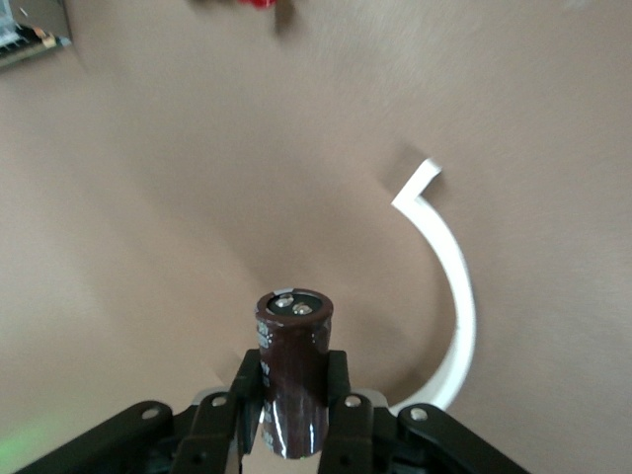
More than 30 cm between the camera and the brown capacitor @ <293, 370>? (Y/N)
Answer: N
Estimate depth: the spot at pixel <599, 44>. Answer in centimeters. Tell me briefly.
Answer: The depth is 16.8 cm.
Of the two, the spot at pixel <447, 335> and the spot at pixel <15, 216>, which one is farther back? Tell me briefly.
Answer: The spot at pixel <15, 216>, I'd say.
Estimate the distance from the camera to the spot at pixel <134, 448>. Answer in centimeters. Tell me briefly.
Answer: Maybe 9.9 cm.
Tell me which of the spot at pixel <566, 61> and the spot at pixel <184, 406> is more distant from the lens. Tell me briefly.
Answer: The spot at pixel <184, 406> is further away.
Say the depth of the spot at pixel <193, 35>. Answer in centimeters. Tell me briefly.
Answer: Maybe 22.9 cm.
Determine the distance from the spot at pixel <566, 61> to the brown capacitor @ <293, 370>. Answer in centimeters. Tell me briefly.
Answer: I get 18.1 cm.
